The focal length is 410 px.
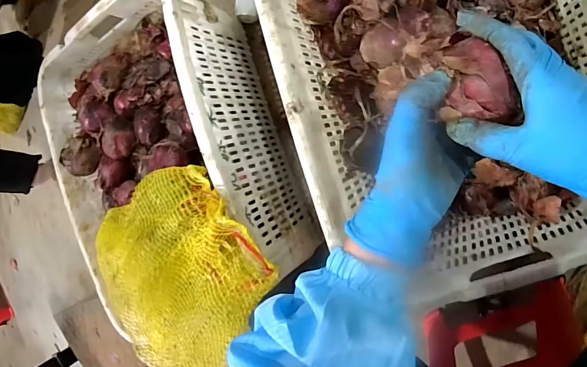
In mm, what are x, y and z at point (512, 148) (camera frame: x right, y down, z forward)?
(141, -22, 236)

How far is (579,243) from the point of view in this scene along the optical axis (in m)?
0.418

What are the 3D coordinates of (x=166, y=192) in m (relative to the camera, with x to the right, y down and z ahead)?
(-0.189, 0.016, 0.578)

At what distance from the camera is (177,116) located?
0.656 meters

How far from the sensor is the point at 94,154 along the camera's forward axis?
729 millimetres

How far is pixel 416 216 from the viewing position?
0.284m

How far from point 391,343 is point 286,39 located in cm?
39.4

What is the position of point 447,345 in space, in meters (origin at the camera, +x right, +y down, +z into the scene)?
(0.259, 0.298, 0.651)

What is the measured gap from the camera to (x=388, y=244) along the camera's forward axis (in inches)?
11.46

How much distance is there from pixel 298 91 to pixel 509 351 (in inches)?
26.90

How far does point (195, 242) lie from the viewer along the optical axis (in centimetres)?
54.8

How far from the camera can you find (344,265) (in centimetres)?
30.3

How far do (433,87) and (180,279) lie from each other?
464mm

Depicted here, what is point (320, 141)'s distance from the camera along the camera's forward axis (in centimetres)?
52.6

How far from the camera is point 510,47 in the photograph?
23.1cm
